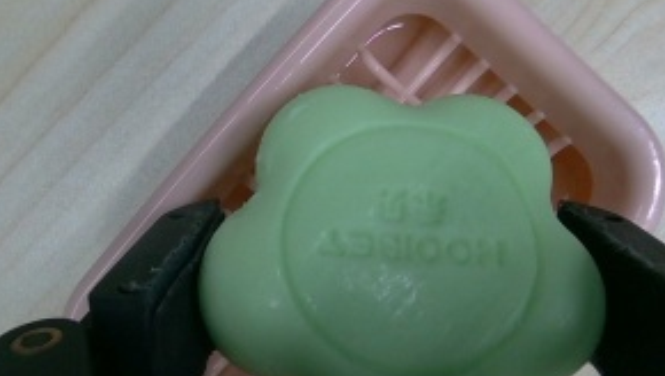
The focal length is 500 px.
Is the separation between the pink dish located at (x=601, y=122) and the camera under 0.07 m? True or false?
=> false
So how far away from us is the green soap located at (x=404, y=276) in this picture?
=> Somewhere near 6.7 cm.
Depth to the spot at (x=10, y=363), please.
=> 6.0 cm or so.
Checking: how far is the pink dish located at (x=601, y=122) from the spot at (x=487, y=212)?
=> They're about 5.9 cm apart.
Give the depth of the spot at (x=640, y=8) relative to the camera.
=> Looks like 13.9 cm.
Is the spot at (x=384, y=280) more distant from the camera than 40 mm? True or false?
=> true
